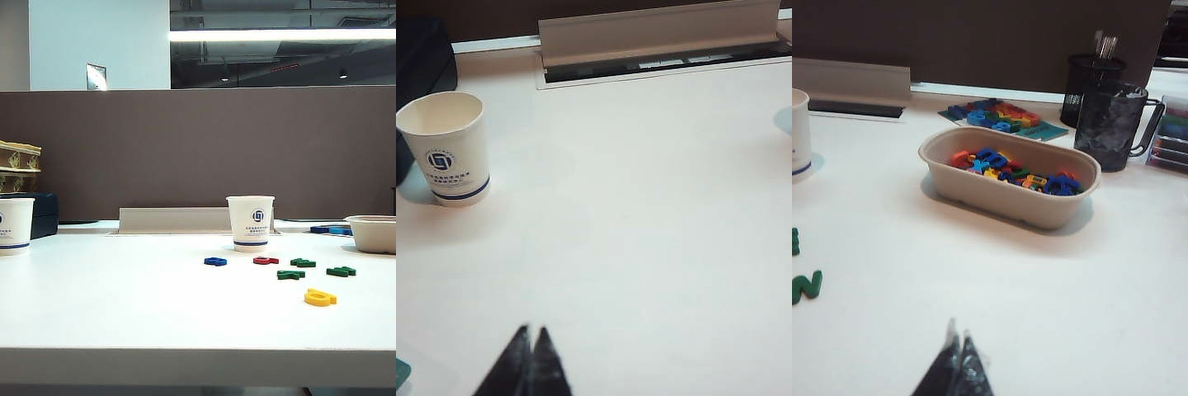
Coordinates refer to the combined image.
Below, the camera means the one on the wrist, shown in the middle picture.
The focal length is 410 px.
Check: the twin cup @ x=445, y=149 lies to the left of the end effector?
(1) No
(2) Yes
(2) Yes

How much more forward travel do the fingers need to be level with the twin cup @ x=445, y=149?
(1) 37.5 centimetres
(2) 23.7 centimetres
(2) 23.7 centimetres

